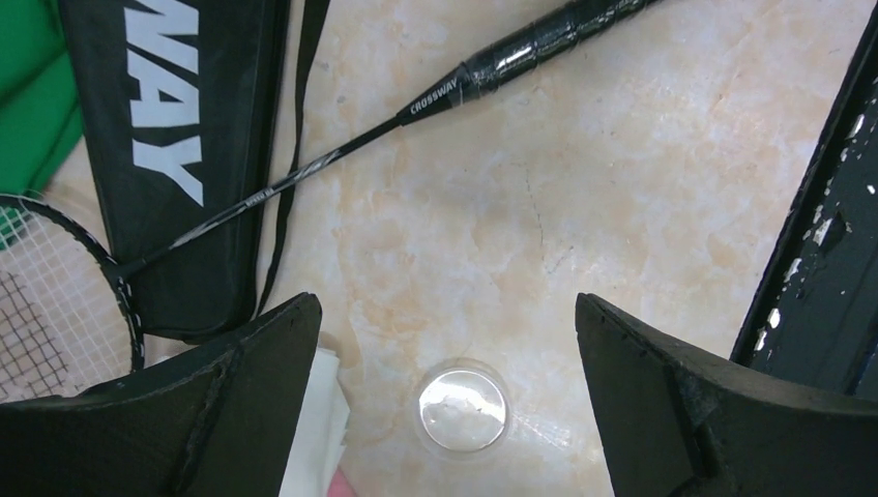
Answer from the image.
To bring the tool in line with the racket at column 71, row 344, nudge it left.
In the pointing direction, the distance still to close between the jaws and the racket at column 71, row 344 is 2.7 in.
